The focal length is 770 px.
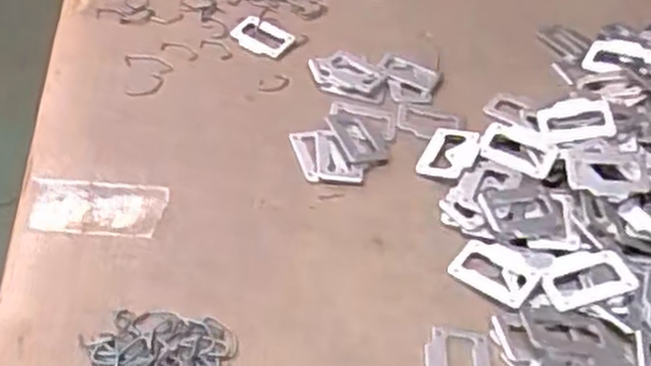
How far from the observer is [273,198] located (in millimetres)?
526

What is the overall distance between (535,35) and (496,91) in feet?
0.368

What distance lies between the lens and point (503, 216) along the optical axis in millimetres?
539

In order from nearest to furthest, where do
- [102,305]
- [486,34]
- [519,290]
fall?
[102,305] < [519,290] < [486,34]

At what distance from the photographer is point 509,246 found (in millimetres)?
526

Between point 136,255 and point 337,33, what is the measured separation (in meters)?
0.300

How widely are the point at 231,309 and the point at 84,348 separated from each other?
0.089 m

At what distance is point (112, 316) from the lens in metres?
0.446

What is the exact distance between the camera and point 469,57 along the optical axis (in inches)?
27.06

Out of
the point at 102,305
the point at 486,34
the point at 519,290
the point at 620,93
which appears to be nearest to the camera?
the point at 102,305

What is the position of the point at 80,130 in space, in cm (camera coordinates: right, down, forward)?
(-17.7, -3.8, 54.4)

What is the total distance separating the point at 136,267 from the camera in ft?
1.573

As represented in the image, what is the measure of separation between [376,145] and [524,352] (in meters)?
0.184

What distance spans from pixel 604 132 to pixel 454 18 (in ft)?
0.688

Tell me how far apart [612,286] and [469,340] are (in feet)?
0.315

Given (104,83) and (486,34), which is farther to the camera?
(486,34)

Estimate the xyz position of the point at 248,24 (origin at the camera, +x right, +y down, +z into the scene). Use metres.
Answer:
(-0.068, -0.139, 0.669)

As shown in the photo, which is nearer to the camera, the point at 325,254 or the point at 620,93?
the point at 325,254

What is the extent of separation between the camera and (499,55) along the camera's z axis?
705mm

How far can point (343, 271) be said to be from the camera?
19.70 inches

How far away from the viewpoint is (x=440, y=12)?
29.13 inches

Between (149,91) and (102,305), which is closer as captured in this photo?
(102,305)

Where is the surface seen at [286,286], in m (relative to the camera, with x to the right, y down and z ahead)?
(-0.025, 0.064, 0.485)
